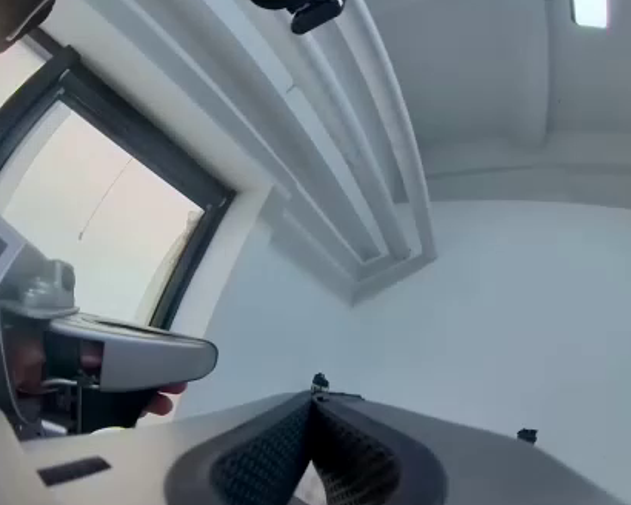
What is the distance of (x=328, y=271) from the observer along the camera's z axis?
1.369m

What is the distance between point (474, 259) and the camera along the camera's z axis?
4.265ft

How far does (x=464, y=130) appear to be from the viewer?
5.995 feet

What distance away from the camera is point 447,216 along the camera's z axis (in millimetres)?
1552

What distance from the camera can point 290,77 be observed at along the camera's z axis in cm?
80.1

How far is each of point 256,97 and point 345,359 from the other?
4.932 feet

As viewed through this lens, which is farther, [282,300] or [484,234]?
[484,234]

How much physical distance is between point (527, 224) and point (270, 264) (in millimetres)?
1602

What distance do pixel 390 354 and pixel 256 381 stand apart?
81.3cm

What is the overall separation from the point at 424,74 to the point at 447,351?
2.040 metres

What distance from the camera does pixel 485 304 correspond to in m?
1.142

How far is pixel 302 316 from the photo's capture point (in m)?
1.168

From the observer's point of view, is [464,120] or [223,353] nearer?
[223,353]

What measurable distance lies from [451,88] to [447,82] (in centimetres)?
6.8

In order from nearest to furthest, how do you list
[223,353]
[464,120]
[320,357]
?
[223,353] → [320,357] → [464,120]

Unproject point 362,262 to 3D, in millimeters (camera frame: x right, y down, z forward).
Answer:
(351, 72, 1717)

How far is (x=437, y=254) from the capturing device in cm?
144.6

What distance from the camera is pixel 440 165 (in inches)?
75.43

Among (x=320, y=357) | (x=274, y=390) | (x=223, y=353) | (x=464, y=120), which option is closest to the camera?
(x=223, y=353)

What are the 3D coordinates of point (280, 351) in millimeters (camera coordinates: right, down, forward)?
(-165, 471, 1034)

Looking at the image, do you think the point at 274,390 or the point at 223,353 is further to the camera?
the point at 274,390

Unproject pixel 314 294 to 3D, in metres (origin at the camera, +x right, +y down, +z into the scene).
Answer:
(-0.004, 0.231, 1.251)

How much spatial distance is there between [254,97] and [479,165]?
184.5cm
